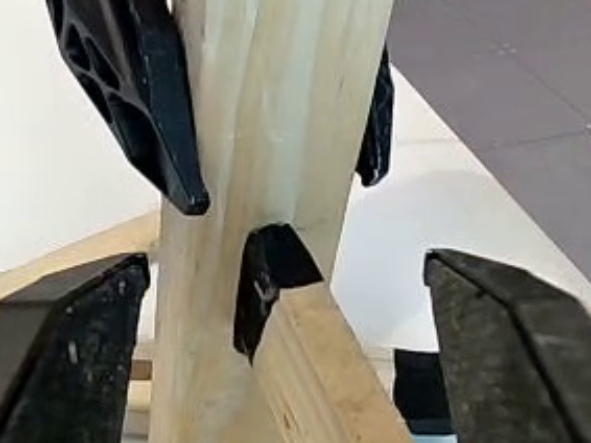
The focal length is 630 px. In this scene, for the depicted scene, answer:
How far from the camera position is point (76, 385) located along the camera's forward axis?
7.3cm

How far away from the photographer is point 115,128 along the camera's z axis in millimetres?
132

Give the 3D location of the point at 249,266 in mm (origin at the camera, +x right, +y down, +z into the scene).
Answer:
(-9, 9, 128)

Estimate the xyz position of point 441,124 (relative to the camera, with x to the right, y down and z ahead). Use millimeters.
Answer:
(97, -65, 429)

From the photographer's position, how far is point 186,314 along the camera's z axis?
0.136 meters

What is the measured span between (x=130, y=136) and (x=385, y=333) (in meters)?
0.188

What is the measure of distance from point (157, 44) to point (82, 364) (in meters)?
0.068

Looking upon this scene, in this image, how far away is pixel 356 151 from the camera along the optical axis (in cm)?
13.0

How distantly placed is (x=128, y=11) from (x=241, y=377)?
8.5 cm

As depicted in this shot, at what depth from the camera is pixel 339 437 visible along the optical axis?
104mm

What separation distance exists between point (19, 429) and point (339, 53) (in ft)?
0.280

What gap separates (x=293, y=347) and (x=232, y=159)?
0.123 ft

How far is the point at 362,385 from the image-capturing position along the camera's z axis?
10.8 cm

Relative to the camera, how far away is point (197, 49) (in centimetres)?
11.4

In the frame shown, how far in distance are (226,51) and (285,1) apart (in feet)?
0.044

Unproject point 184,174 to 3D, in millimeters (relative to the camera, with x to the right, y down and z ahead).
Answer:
(-21, -9, 120)

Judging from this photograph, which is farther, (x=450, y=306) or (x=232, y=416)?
(x=232, y=416)

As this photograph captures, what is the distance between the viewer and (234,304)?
13.8 centimetres

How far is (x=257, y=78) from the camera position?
115 millimetres
